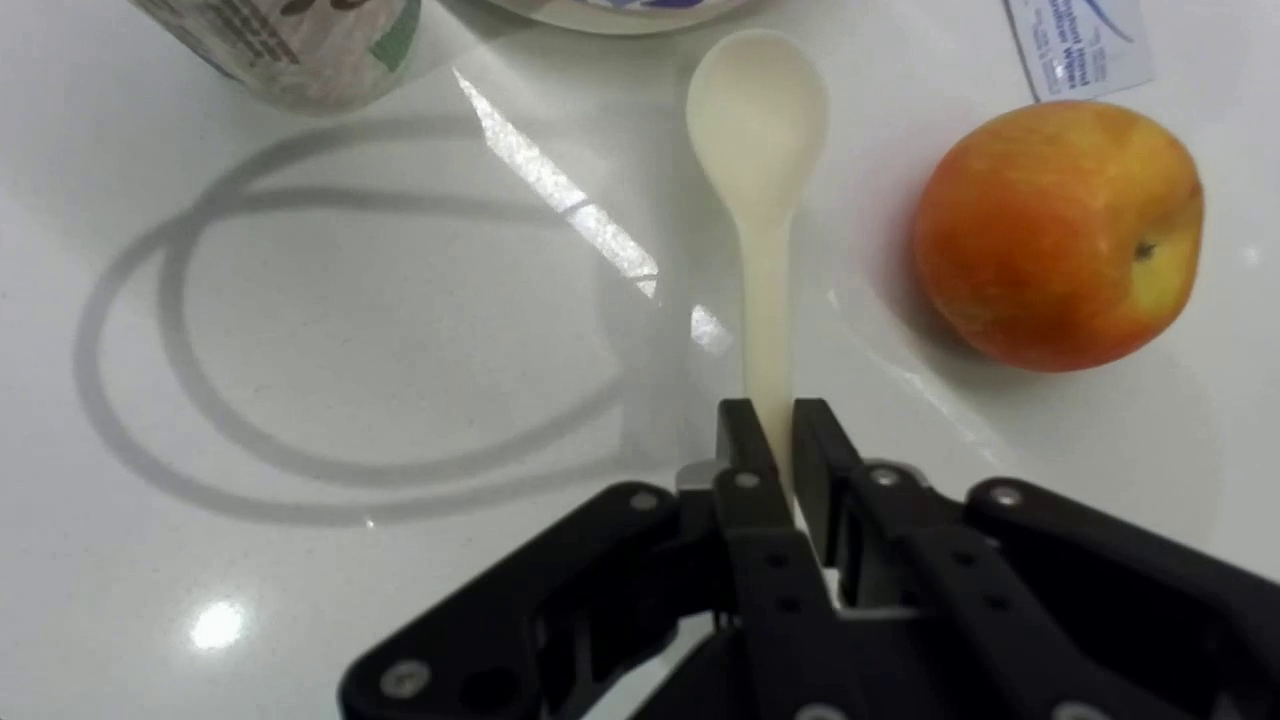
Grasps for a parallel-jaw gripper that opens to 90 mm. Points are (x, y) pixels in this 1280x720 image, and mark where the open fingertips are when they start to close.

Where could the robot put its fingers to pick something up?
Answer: [[999, 90], [1080, 392]]

